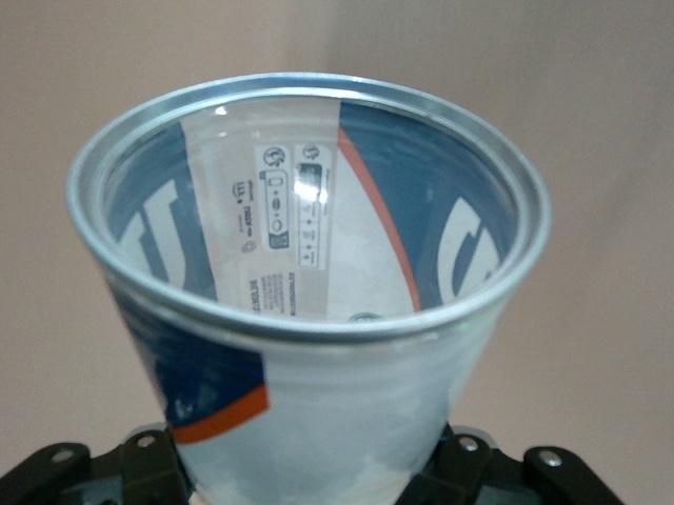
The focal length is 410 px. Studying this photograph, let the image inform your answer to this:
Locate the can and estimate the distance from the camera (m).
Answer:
[316,347], 0.064 m

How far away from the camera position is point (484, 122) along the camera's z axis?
0.237 meters

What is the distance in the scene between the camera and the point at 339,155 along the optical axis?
13.9 cm

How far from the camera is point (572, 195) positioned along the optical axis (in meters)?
0.255

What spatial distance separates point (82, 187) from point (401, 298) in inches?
4.32

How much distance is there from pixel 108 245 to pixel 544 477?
0.109 meters

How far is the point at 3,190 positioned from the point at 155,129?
22.1cm

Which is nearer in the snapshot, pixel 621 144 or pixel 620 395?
pixel 621 144

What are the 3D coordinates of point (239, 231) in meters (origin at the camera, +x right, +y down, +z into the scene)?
(-0.036, -0.009, 0.145)

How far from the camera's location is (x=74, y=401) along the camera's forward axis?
30.2 centimetres

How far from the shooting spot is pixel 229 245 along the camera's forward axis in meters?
0.145

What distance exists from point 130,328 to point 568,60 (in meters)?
0.266

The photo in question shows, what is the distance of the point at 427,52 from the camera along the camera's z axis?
23.5cm

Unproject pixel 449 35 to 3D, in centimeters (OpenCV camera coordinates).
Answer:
(6.2, -12.7, 23.2)

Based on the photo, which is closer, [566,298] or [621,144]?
[621,144]

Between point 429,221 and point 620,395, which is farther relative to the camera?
point 620,395

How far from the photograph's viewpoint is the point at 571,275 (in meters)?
0.269

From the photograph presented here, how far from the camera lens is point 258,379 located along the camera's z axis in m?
0.069
